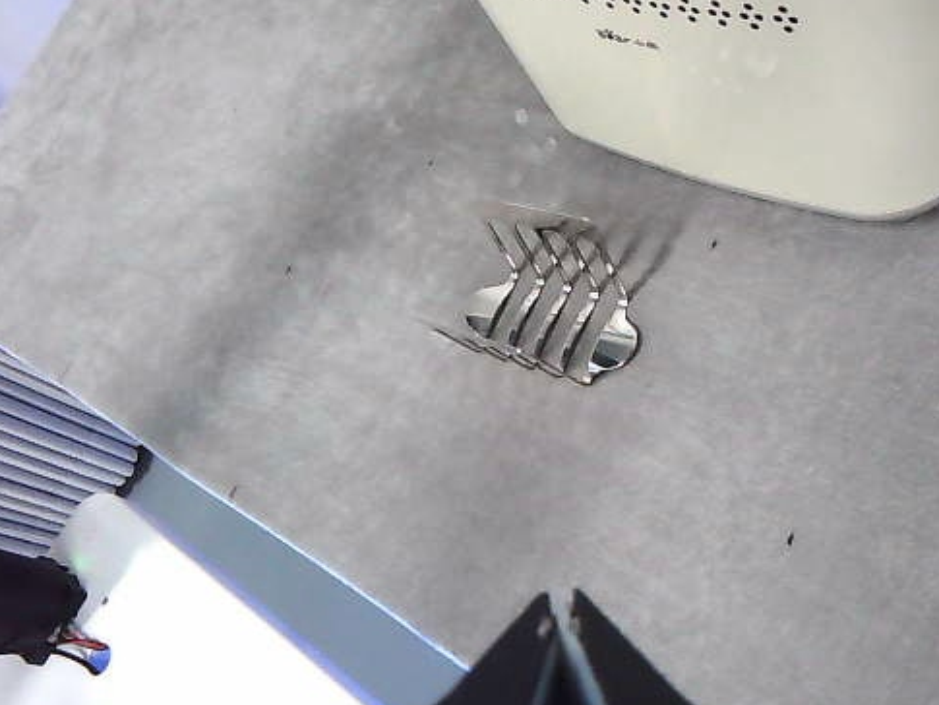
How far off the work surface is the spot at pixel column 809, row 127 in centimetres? ~8.3 cm
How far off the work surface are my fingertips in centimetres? ~28.0 cm
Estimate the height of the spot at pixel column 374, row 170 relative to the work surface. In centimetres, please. ~0.0 cm
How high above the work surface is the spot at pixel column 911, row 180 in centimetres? ~4.1 cm
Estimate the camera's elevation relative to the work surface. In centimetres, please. ~39.4 cm
